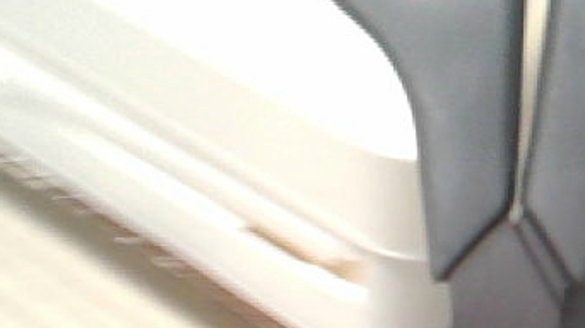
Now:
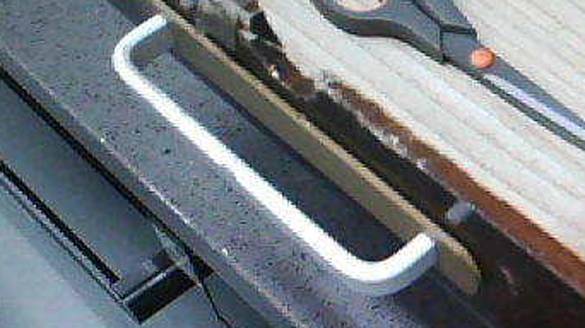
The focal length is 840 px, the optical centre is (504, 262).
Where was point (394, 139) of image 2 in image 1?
out of view
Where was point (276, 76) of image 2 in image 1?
out of view
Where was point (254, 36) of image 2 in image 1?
out of view
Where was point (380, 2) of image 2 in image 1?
out of view
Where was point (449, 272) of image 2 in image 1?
out of view
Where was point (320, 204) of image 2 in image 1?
out of view
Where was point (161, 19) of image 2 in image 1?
out of view
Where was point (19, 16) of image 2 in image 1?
out of view
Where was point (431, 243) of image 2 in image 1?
out of view
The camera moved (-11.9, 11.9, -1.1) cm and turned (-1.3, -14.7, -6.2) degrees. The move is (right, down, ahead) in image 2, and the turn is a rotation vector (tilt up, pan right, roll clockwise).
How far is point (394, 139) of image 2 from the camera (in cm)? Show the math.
Match in image 1: out of view, so can't triangulate
Depth by eye ≈ 27.0 cm
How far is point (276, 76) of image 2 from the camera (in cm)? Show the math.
Match in image 1: out of view, so can't triangulate
Depth by eye ≈ 30.5 cm
